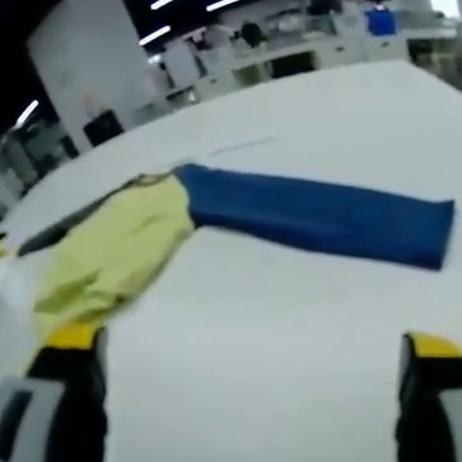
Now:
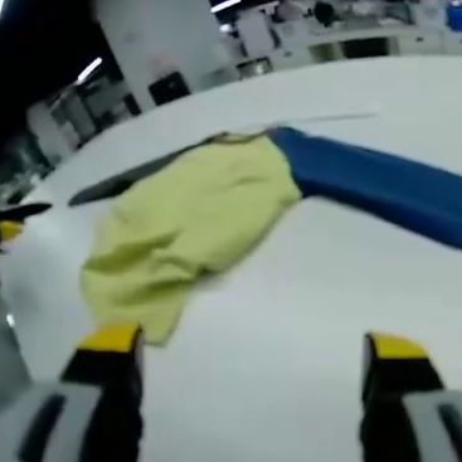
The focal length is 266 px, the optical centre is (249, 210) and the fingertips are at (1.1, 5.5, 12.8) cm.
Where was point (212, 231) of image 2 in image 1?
[124, 266]
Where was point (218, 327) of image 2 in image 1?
[132, 343]
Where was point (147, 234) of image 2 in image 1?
[79, 274]
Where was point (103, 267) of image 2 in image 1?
[49, 306]
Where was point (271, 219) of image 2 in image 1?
[169, 251]
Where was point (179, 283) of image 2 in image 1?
[102, 312]
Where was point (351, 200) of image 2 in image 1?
[236, 226]
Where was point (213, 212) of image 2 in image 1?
[127, 250]
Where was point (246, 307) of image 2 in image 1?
[150, 325]
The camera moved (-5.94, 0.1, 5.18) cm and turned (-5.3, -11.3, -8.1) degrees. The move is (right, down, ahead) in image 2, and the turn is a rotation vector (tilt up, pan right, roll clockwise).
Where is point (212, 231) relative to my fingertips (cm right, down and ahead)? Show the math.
Match in image 1: (124, 266)
Lens distortion: too large to triangulate
Estimated depth ≈ 27.5 cm
Right of the camera = (x − centre x) × depth / focal length = (212 − 249) × 27.5 / 266 = -3.8 cm
Down from the camera = (y − centre y) × depth / focal length = (231 − 210) × 27.5 / 266 = 2.2 cm
Offset = (right, down, depth) − fingertips = (-3.8, 2.2, 27.5) − (1.1, 5.5, 12.8) = (-4.9, -3.3, 14.7) cm
If I closed now, would that point be between the fingertips? no
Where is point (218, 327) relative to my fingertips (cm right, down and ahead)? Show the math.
Match in image 1: (132, 343)
Lens distortion: too large to triangulate
Estimated depth ≈ 19.8 cm
Right of the camera ≈ -2.5 cm
Down from the camera ≈ 9.4 cm
Offset = (right, down, depth) − fingertips = (-2.5, 9.4, 19.8) − (1.1, 5.5, 12.8) = (-3.6, 3.9, 7.0) cm
If I closed now, would that point be between the fingertips? no
